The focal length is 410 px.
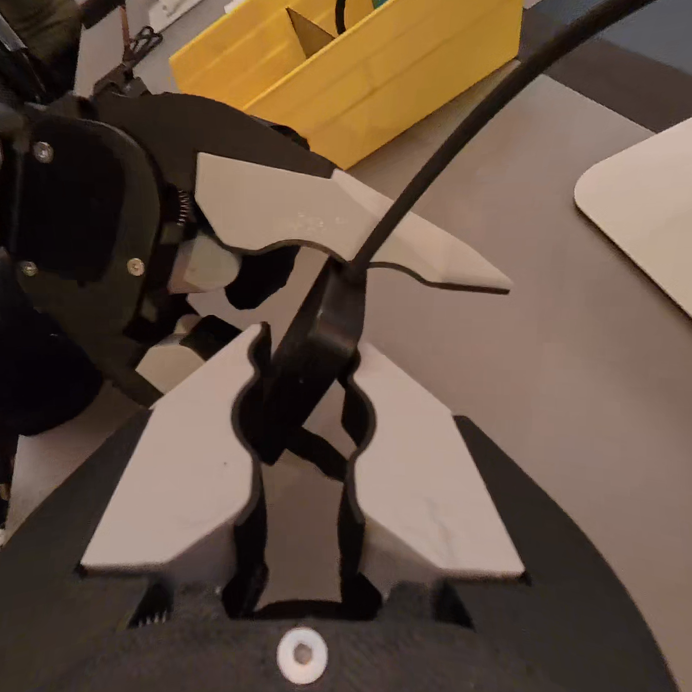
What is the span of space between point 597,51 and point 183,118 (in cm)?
38.5

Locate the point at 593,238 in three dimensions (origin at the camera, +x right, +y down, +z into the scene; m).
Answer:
(0.149, -0.064, 0.281)

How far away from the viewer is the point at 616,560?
19.0cm

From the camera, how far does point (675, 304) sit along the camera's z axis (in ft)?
0.80

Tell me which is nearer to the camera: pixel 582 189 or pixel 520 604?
pixel 520 604

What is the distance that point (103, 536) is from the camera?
6.1 cm

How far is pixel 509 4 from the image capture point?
358 millimetres

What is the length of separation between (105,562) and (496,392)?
226 mm

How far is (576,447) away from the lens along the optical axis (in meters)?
0.22

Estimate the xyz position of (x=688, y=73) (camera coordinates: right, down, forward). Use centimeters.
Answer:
(22.8, -18.3, 32.5)

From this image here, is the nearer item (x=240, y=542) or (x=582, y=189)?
(x=240, y=542)

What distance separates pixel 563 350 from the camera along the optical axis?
0.25 m

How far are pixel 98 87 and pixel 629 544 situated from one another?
48.03 inches

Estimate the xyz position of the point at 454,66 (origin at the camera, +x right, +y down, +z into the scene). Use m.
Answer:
(0.085, -0.231, 0.376)

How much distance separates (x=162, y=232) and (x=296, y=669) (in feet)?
0.41

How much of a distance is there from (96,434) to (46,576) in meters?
0.34

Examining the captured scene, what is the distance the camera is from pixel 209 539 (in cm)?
6.3

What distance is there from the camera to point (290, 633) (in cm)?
4.9

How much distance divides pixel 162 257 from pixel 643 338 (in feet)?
0.79

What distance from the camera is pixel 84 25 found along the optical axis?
4.229 ft
